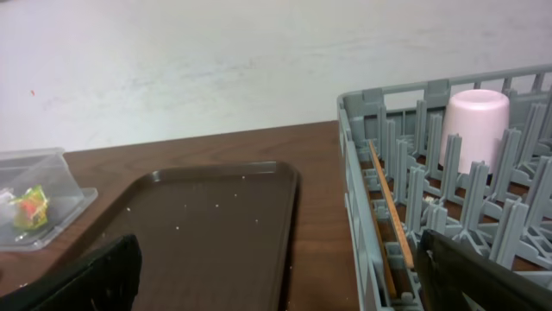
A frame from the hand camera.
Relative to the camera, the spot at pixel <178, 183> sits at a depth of 48.7 centimeters.
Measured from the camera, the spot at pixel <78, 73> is 62.6 centimeters away.
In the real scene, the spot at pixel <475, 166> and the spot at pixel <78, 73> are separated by 75.1 centimeters, point to point.
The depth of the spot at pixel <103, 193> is 51.4 centimeters.
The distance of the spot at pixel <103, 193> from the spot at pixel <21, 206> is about 12.7 centimeters.
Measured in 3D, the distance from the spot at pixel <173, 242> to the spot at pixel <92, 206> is 21.8 centimeters.
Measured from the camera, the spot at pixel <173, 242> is 36.2 centimeters away.
